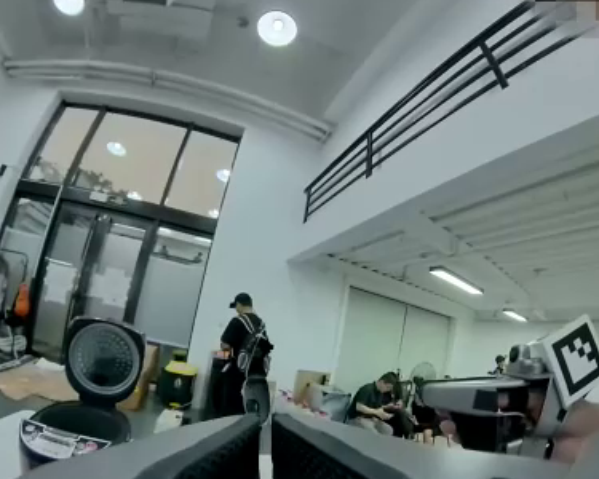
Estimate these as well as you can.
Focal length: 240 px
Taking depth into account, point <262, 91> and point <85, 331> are 4.37 metres apart.
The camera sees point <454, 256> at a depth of 2.54 metres.
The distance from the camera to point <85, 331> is 0.51 metres.
